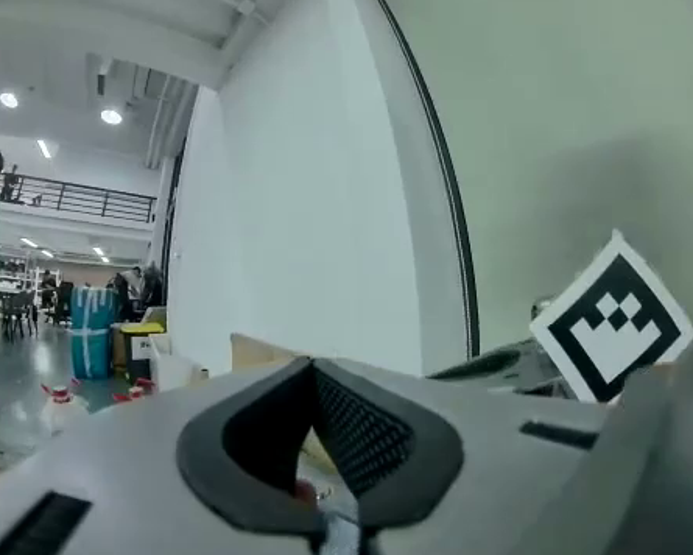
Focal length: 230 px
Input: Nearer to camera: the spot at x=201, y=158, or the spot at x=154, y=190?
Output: the spot at x=201, y=158
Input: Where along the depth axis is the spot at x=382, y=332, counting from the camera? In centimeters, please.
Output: 38 cm
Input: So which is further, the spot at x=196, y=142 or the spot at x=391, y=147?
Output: the spot at x=196, y=142
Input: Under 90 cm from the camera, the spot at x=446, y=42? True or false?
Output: true
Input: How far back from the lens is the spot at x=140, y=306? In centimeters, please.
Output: 332 cm
